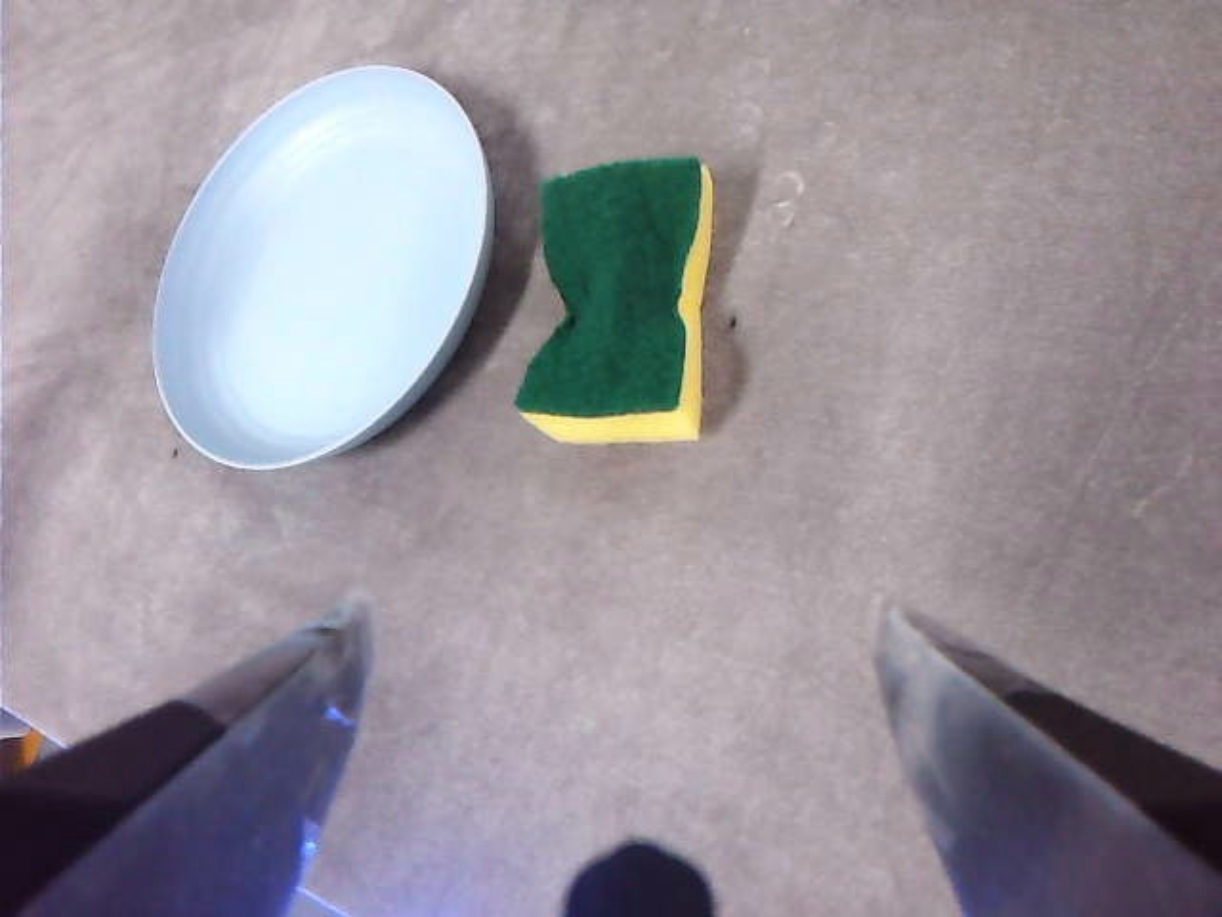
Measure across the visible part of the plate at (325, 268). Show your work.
Actual size ~ 19.7 cm
Edge pixels: (229, 462), (423, 74)
Size in the image = sqrt((423 - 229)**2 + (462 - 74)**2) = 434 px
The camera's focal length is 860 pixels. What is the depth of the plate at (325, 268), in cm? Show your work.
Depth = focal length * actual size / size in the image = 860 * 19.7 / 434 = 39.0 cm
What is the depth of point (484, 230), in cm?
35.9
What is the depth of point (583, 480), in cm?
33.8
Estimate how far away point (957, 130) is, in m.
0.305
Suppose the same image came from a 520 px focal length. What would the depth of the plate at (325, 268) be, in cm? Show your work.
Depth = focal length * actual size / size in the image = 520 * 19.7 / 434 = 23.6 cm
